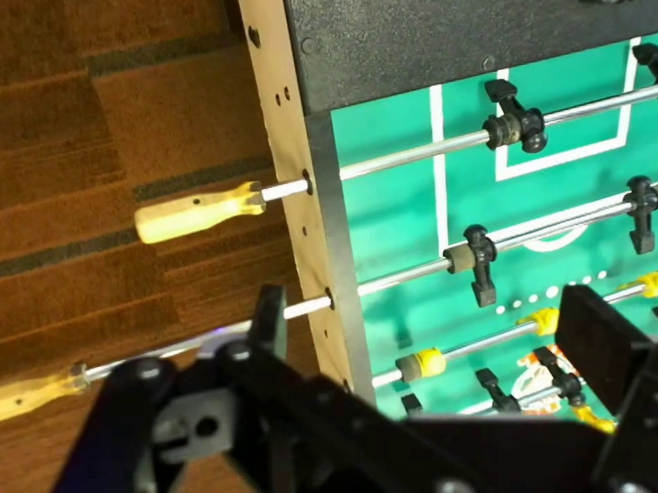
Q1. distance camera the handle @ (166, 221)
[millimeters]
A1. Approximately 522 mm.

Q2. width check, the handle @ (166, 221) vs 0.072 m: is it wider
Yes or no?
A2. No.

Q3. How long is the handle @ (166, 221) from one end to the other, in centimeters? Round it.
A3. Approximately 13 cm.

